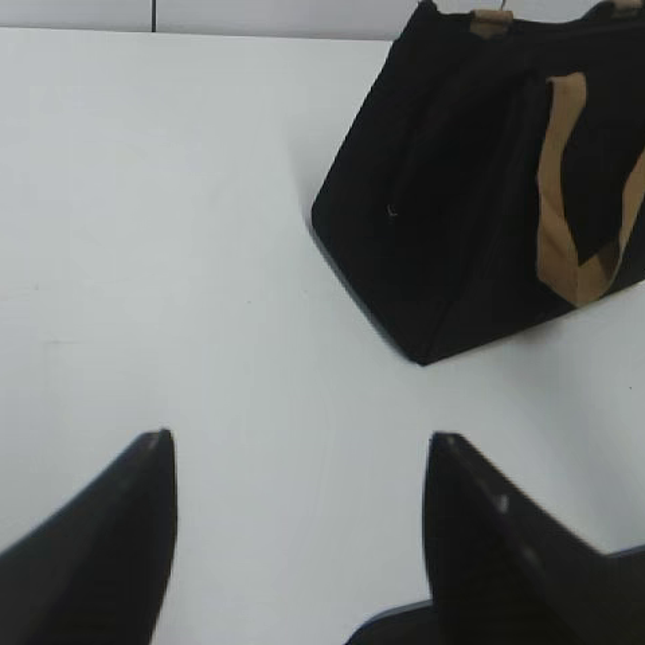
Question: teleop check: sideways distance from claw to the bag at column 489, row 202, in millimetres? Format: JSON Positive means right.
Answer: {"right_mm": 101}

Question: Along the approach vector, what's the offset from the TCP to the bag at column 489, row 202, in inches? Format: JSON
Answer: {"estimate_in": 9.7}

